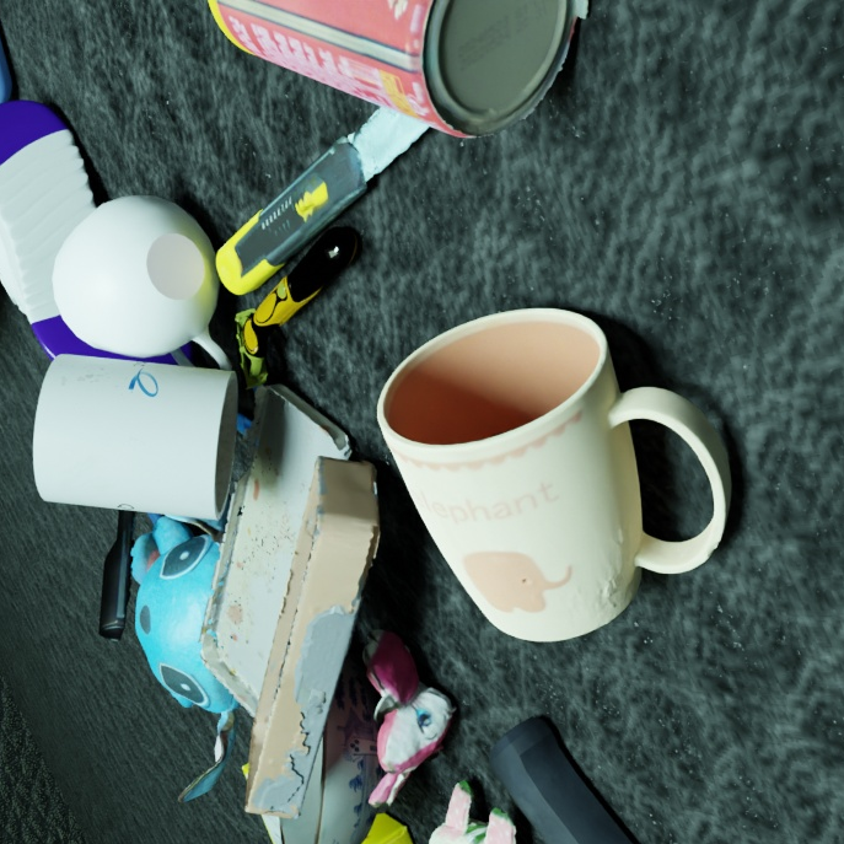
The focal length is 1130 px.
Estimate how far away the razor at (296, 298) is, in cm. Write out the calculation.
Edges: (352, 228), (243, 376)
Actual size across the view ~ 9.4 cm
Apparent size = sqrt((352 - 243)**2 + (376 - 228)**2) = 184 px
Distance = focal length * actual size / apparent size = 1130 * 9.4 / 184 = 57.7 cm
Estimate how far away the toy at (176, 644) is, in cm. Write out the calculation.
Edges: (167, 516), (197, 798)
Actual size across the view ~ 21.0 cm
Apparent size = sqrt((197 - 167)**2 + (798 - 516)**2) = 284 px
Distance = focal length * actual size / apparent size = 1130 * 21.0 / 284 = 83.6 cm
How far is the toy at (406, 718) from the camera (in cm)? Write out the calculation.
Edges: (386, 630), (388, 804)
Actual size across the view ~ 9.9 cm
Apparent size = sqrt((388 - 386)**2 + (804 - 630)**2) = 174 px
Distance = focal length * actual size / apparent size = 1130 * 9.9 / 174 = 64.3 cm
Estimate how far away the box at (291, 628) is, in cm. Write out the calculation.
Edges: (337, 426), (247, 812)
Actual size across the view ~ 22.5 cm
Apparent size = sqrt((337 - 247)**2 + (812 - 426)**2) = 396 px
Distance = focal length * actual size / apparent size = 1130 * 22.5 / 396 = 64.2 cm
